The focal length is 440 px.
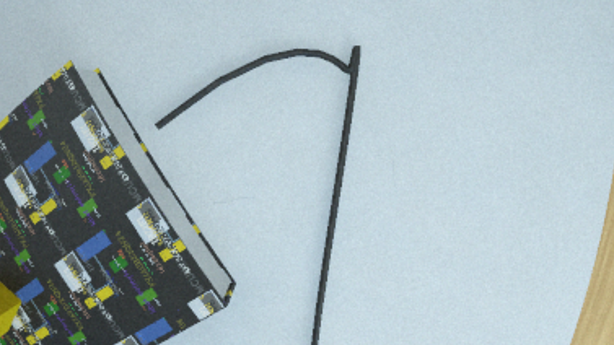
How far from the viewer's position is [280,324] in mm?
229

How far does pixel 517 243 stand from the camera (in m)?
0.227

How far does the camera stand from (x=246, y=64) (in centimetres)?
21.1

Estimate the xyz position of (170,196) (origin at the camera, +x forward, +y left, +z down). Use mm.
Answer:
(216, 69, 12)

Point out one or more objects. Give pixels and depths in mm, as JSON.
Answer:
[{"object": "book", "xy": [56, 244], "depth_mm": 189}]

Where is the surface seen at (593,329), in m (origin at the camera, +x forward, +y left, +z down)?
(0.236, -0.189, 0.102)

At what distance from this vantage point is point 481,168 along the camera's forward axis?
0.222 meters

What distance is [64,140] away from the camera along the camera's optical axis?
18.4 cm

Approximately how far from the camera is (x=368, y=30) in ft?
0.700

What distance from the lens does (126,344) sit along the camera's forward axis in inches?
7.69

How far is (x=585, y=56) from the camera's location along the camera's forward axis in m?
0.217
